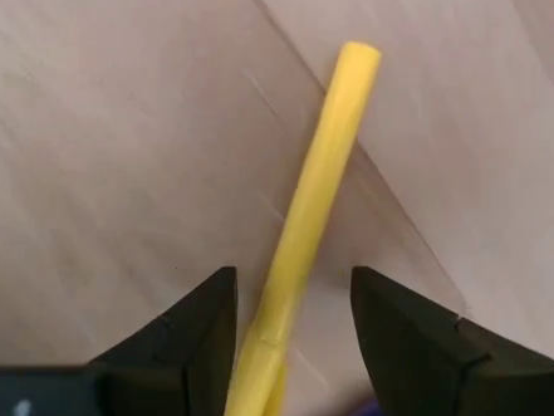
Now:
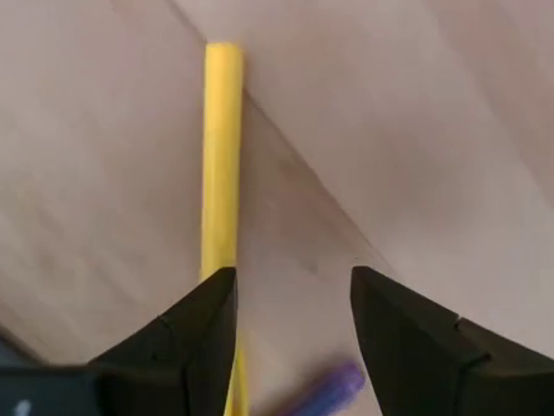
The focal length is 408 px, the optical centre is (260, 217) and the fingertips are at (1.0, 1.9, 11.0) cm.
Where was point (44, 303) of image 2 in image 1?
[60, 309]
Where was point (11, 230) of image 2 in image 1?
[31, 226]
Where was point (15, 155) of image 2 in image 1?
[45, 137]
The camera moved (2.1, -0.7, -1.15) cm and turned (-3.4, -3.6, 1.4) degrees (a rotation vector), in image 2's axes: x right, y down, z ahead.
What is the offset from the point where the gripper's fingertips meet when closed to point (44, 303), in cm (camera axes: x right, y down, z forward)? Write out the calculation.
In image 1: (60, 309)
Lens distortion: small
Without the rotation = (60, 309) rotated by (3.4, 3.6, -1.4) degrees = (95, 286)
Shift in x = 95 - 44 = 51 px
Pixels from centre = 95 - 260 = -165 px
Depth = (focal length × move right - pixels from centre × move ahead) / shift = (408 × 2.1 - (-165) × (-1.15)) / 51 = (856.8 - 189.75) / 51 = 667.05 / 51 = 13.1 cm
Right of the camera = (x - centre x) × depth / focal length = (44 - 260) × 13.1 / 408 = -6.9 cm
Down from the camera = (y - centre y) × depth / focal length = (303 - 217) × 13.1 / 408 = 2.8 cm
Offset = (right, down, depth) - fingertips = (-6.9, 2.8, 13.1) - (1.0, 1.9, 11.0) = (-7.9, 0.9, 2.1) cm
Is that point where the fingertips would close? no
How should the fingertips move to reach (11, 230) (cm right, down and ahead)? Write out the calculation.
In image 1: (31, 226)
Lens distortion: small
Without the rotation = (31, 226) rotated by (3.4, 3.6, -1.4) degrees = (64, 207)
Shift in x = 64 - 11 = 53 px
Pixels from centre = 64 - 260 = -196 px
Depth = (focal length × move right - pixels from centre × move ahead) / shift = (408 × 2.1 - (-196) × (-1.15)) / 53 = (856.8 - 225.4) / 53 = 631.4 / 53 = 11.9 cm
Right of the camera = (x - centre x) × depth / focal length = (11 - 260) × 11.9 / 408 = -7.3 cm
Down from the camera = (y - centre y) × depth / focal length = (230 - 217) × 11.9 / 408 = 0.4 cm
Offset = (right, down, depth) - fingertips = (-7.3, 0.4, 11.9) - (1.0, 1.9, 11.0) = (-8.3, -1.5, 0.9) cm
Is that point where the fingertips would close? no
